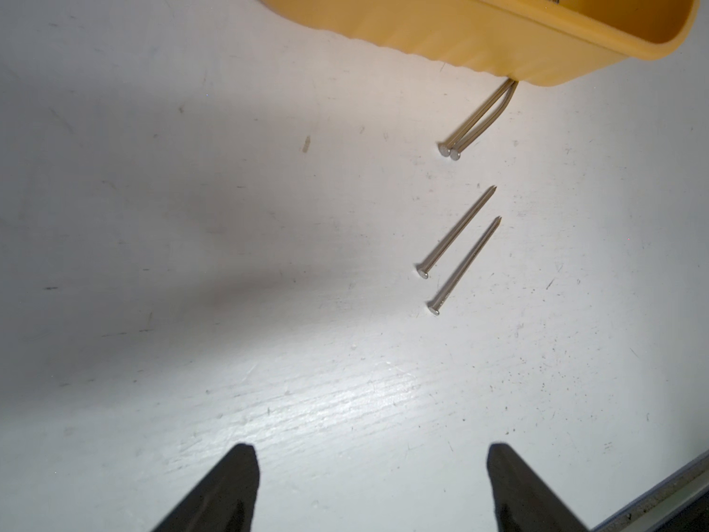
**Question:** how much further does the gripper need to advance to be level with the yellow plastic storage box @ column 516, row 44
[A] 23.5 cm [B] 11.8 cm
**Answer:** [B] 11.8 cm

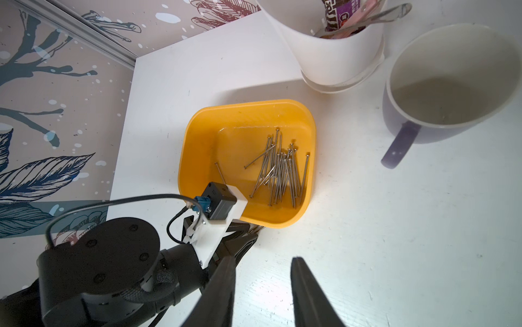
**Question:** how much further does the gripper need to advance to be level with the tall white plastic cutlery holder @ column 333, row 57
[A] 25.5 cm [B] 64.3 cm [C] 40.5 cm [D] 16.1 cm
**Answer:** [D] 16.1 cm

